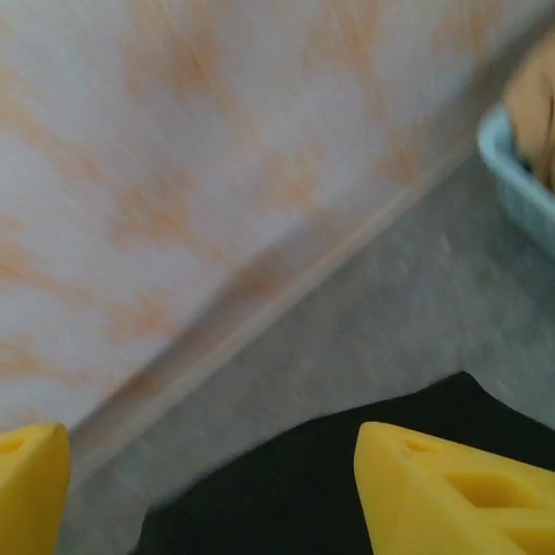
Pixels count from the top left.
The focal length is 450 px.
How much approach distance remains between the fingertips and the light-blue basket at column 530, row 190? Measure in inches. 6.2 in
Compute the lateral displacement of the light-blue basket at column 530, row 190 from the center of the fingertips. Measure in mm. 164 mm to the right
